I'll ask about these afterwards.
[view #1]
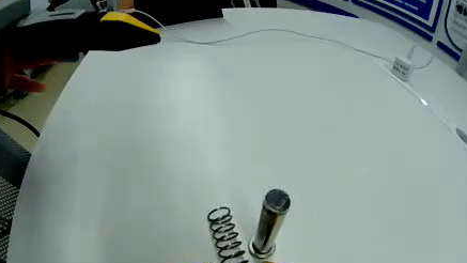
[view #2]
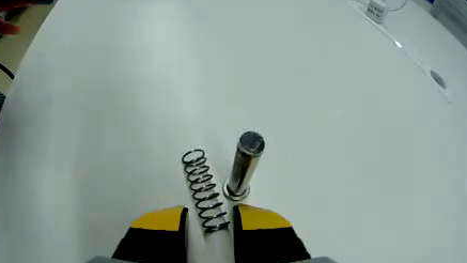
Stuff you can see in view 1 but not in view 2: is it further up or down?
up

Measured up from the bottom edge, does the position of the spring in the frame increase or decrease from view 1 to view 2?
increase

